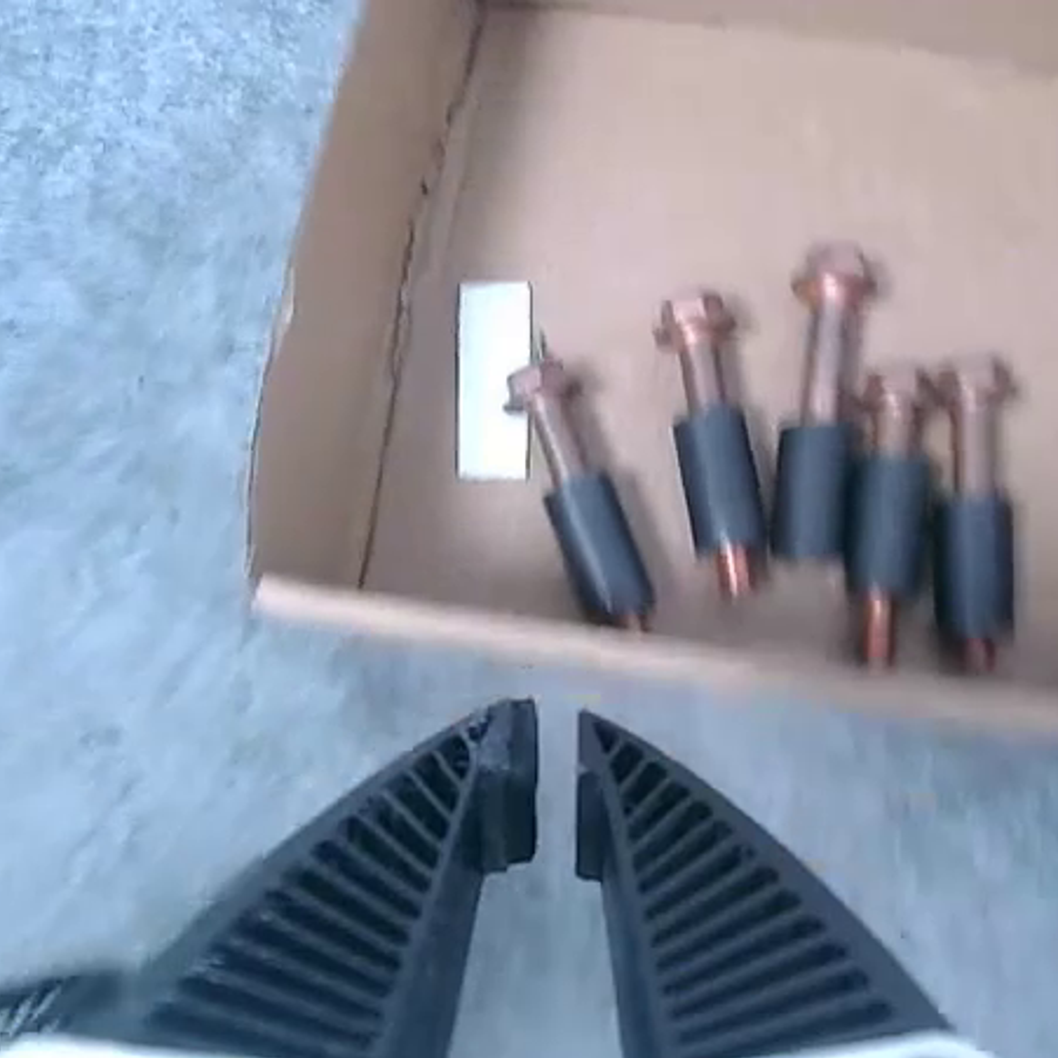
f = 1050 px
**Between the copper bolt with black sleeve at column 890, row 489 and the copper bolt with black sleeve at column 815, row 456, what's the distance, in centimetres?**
~1.9 cm

